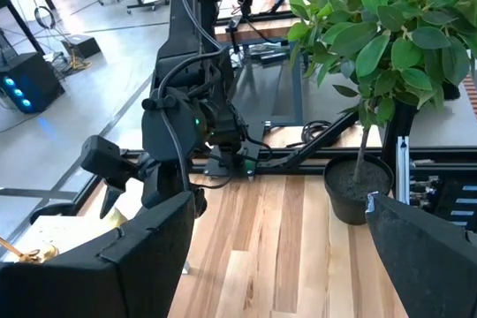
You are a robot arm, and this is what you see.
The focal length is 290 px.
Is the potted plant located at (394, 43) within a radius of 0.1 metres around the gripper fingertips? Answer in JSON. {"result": false}
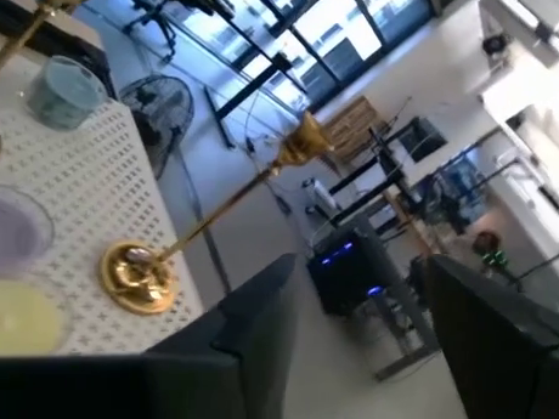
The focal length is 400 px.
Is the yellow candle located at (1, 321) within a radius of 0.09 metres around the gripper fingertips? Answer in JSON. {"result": false}
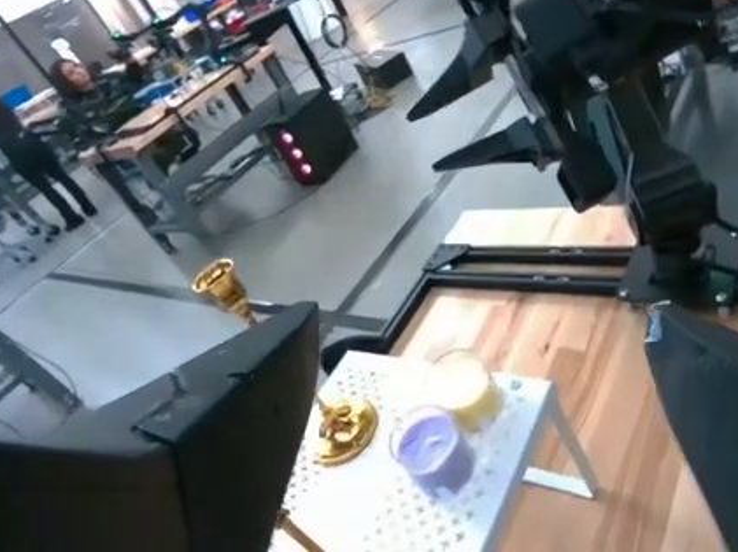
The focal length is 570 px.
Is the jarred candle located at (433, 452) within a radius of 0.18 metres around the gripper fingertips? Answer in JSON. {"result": false}
